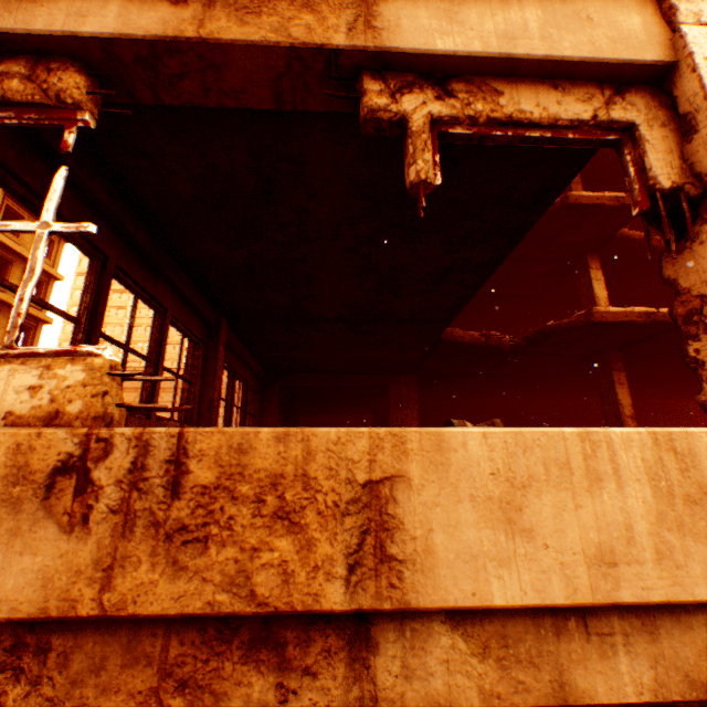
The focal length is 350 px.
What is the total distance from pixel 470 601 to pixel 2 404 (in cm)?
219

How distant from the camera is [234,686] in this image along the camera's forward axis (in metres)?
1.35

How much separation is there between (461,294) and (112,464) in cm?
567

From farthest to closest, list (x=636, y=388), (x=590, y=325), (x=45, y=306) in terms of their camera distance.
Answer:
1. (x=636, y=388)
2. (x=590, y=325)
3. (x=45, y=306)

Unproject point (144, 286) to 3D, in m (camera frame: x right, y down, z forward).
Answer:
(-2.62, -0.84, 4.42)

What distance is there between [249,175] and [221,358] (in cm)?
407

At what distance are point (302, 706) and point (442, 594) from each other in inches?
26.7

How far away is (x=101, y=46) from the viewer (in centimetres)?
218

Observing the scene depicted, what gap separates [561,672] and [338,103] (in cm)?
340

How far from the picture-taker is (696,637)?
4.84 feet

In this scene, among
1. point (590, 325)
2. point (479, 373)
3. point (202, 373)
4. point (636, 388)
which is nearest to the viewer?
point (202, 373)

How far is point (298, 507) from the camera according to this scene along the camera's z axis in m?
1.43

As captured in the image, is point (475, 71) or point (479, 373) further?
point (479, 373)

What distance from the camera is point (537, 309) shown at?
46.7ft

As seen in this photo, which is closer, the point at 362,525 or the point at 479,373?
the point at 362,525

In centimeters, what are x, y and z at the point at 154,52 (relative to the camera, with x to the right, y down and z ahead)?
(-125, -188, 221)

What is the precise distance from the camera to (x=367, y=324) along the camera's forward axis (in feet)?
24.4

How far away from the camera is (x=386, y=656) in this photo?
1.40m

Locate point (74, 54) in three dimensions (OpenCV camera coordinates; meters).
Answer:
(-1.75, -1.88, 2.22)

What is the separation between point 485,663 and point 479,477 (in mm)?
718

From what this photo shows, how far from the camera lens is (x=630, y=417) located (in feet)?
29.5

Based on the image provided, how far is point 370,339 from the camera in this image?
331 inches

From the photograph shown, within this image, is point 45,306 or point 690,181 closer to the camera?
point 690,181
